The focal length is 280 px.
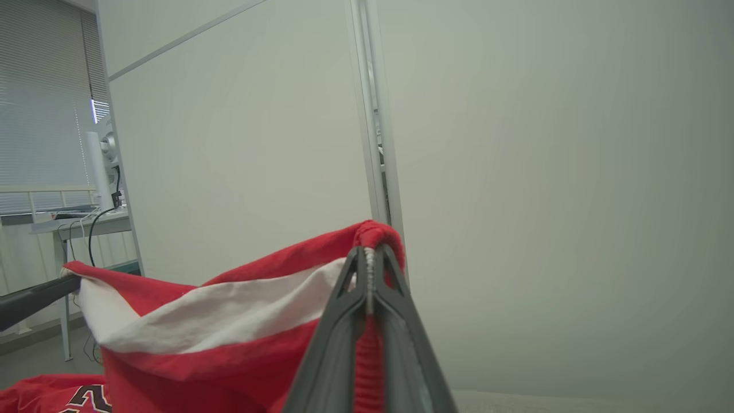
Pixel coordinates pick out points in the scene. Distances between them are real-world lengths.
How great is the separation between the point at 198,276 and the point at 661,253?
1225 millimetres

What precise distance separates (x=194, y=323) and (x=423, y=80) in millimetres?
654

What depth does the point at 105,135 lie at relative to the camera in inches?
46.33

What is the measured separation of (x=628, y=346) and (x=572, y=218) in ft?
0.934

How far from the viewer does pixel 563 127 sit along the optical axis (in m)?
0.544

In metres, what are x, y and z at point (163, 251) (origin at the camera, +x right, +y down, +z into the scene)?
(-0.736, 0.077, 1.016)

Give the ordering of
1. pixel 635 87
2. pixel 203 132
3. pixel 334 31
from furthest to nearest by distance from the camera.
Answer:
pixel 203 132, pixel 334 31, pixel 635 87

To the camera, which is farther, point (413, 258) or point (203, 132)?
point (203, 132)

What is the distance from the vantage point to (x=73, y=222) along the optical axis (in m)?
1.240

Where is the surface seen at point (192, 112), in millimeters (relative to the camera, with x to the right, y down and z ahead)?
(-545, -371, 878)

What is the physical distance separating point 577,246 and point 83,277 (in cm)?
73.4

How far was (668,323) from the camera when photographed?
1.693 feet

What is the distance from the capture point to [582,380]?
0.588 metres

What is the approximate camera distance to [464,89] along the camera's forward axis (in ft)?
1.972

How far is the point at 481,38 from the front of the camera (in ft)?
1.877

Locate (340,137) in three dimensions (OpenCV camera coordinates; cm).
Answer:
(-6.4, -23.6, 71.5)

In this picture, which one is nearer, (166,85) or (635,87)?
(635,87)

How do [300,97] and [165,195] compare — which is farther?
[165,195]

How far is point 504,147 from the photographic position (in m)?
0.589

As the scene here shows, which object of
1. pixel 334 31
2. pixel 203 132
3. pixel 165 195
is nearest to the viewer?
pixel 334 31

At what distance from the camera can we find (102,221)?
115.1cm

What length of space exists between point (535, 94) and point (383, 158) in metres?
0.339

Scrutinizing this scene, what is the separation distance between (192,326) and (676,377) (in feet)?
2.743
